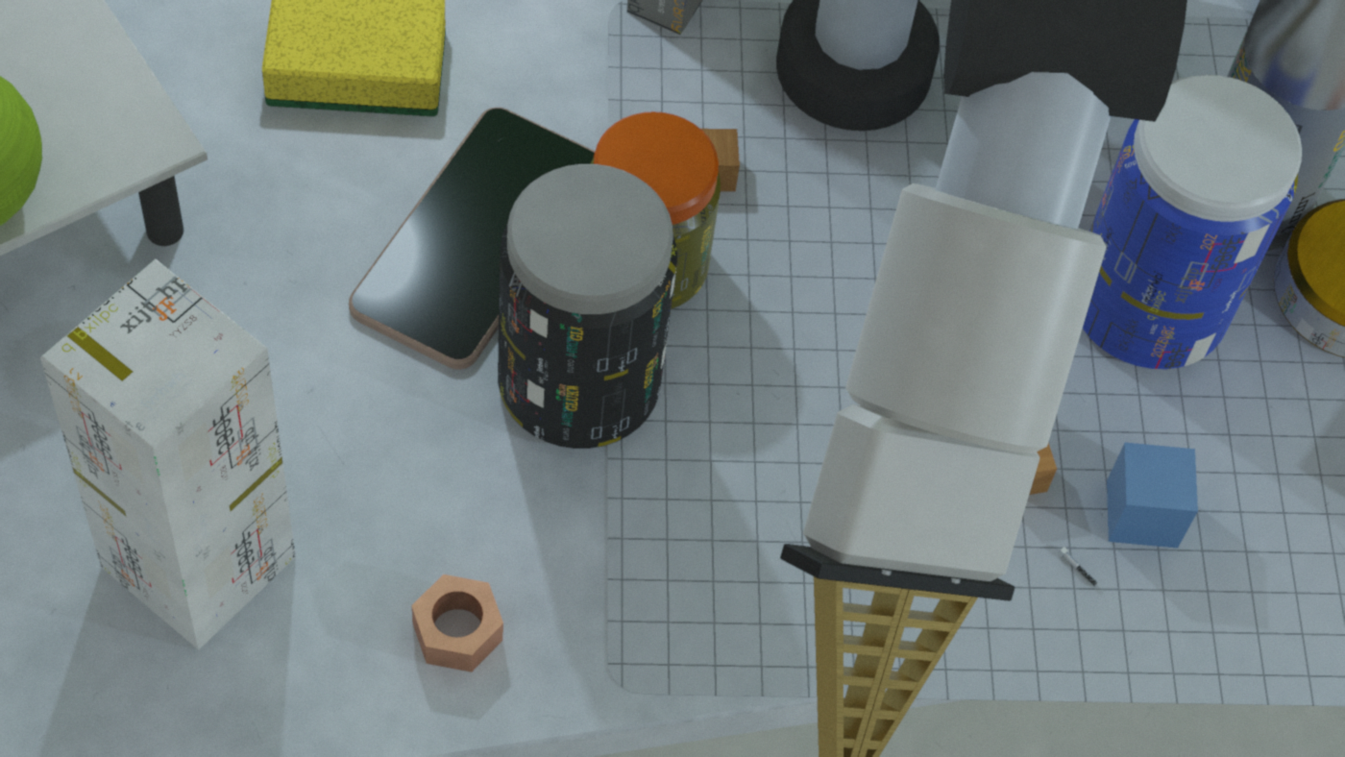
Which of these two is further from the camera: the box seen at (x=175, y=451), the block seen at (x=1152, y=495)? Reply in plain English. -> Out of the box seen at (x=175, y=451) and the block seen at (x=1152, y=495), the one further from the camera is the block.
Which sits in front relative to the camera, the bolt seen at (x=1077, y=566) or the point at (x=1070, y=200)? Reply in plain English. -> Looking at the bolt seen at (x=1077, y=566) and the point at (x=1070, y=200), the camera sits closer to the point at (x=1070, y=200).
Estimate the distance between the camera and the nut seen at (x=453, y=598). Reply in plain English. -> The nut seen at (x=453, y=598) is at a depth of 1.19 meters.
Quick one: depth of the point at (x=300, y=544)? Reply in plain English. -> The estimated depth of the point at (x=300, y=544) from the camera is 1.21 meters.
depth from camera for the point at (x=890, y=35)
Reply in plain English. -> The distance from the camera to the point at (x=890, y=35) is 1.32 meters.
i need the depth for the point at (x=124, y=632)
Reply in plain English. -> By my estimate, the point at (x=124, y=632) is 1.18 meters from the camera.
